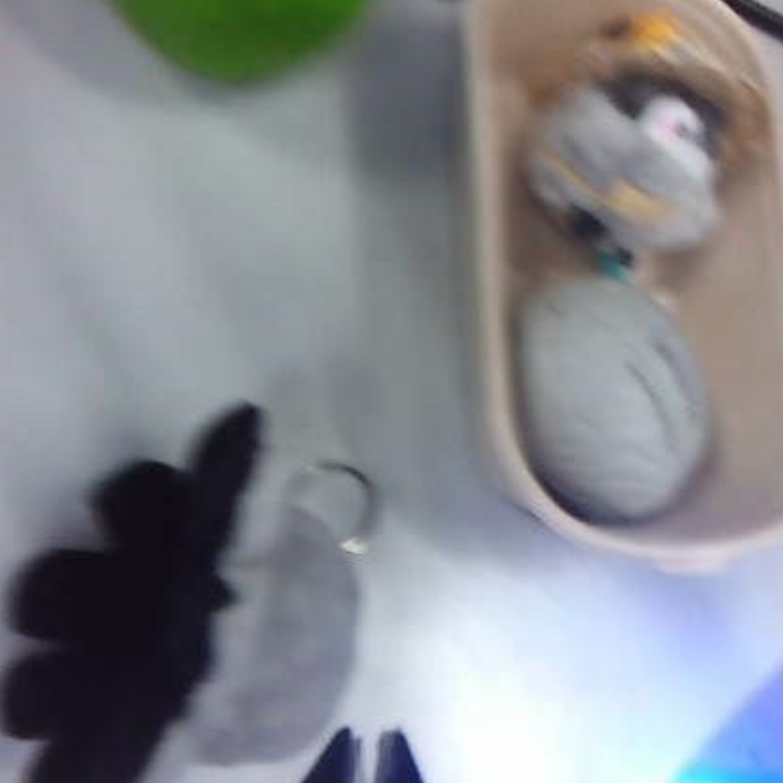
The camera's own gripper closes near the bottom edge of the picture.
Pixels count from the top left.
Before grasping the foam brain ball at 609,378, does the gripper need to go left? Yes or no?
No
In gripper-forward terms, how far away is the foam brain ball at 609,378 from the tips?
5.5 in
